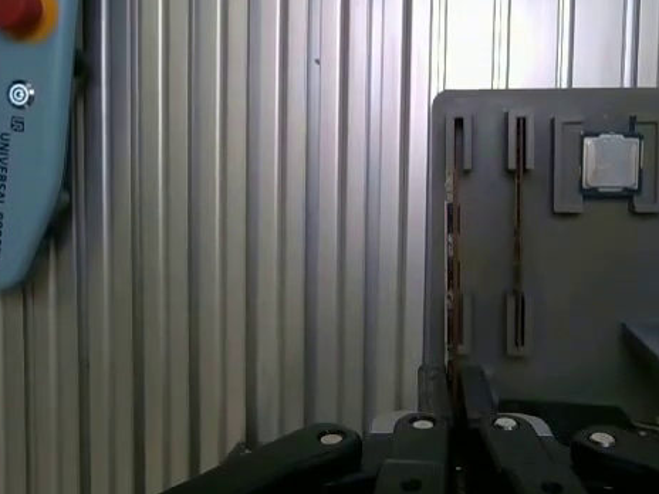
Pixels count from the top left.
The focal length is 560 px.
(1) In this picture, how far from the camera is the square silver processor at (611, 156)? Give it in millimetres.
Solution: It's 326 mm away.
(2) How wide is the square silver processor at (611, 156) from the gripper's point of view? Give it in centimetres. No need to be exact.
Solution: Looks like 3 cm.
